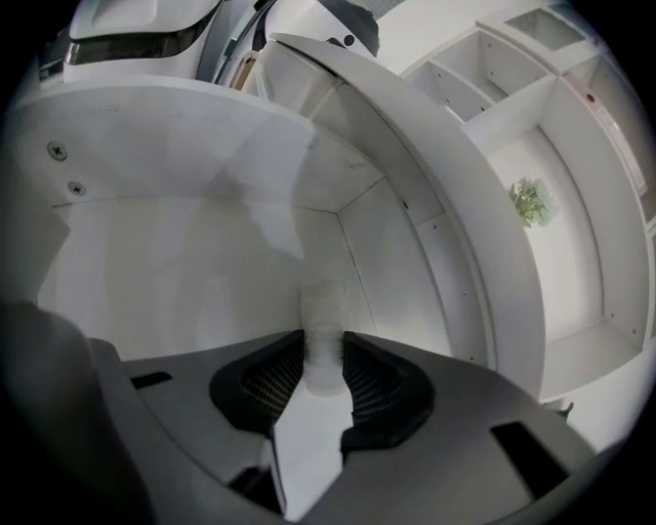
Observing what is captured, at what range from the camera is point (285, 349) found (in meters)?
0.081

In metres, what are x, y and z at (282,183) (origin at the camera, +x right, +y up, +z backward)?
(-0.036, 0.061, -0.114)

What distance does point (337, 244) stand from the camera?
0.176m

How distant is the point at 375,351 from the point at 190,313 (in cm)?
10.5

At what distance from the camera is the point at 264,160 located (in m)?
0.088

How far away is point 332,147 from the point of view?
3.88 inches

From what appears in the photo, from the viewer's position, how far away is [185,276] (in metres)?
0.072

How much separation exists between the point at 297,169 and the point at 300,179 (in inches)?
0.44

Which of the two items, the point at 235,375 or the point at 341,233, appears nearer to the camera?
the point at 235,375

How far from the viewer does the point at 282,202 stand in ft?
0.444

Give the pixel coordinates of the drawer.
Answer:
[195, 257]

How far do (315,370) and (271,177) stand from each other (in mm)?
148

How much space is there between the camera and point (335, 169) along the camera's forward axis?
0.399ft

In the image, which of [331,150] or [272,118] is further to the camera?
[331,150]

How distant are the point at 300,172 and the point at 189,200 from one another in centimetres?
8.5

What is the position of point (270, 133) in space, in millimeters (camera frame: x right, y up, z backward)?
(-33, 73, -73)

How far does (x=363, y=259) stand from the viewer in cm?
18.0

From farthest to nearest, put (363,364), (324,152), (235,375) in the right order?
(324,152), (363,364), (235,375)
